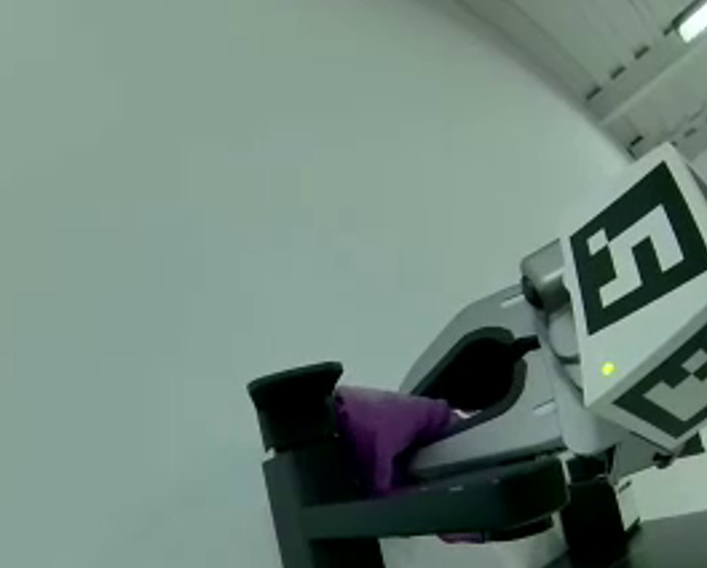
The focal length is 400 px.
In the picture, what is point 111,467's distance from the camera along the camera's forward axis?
0.595 ft

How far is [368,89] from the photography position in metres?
0.630

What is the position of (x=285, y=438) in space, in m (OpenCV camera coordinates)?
(-0.032, 0.073, 0.181)

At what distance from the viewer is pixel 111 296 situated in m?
0.241

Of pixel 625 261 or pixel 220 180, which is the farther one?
pixel 220 180

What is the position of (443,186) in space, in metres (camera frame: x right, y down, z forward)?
(0.122, -0.135, 0.579)

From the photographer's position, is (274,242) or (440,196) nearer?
(274,242)

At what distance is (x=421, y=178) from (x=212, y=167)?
0.291 meters

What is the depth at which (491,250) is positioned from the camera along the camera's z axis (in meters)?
0.561

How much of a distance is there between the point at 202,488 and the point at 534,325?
0.208 m

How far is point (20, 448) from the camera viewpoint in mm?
159

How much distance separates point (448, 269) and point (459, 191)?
17.7 centimetres

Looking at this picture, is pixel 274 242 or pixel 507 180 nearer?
pixel 274 242

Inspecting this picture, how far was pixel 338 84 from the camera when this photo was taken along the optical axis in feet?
1.930

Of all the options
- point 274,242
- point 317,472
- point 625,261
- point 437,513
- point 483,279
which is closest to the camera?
point 437,513

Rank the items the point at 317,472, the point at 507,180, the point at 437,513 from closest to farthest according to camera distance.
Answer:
1. the point at 437,513
2. the point at 317,472
3. the point at 507,180

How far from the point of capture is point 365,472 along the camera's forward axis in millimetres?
200

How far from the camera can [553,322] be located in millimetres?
184

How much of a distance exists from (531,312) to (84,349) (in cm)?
25.9

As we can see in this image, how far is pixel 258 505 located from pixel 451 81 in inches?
37.27

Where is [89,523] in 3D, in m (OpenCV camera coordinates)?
(-0.139, 0.121, 0.158)

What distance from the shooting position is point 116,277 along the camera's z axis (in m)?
0.250

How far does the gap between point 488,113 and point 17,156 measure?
3.002 feet
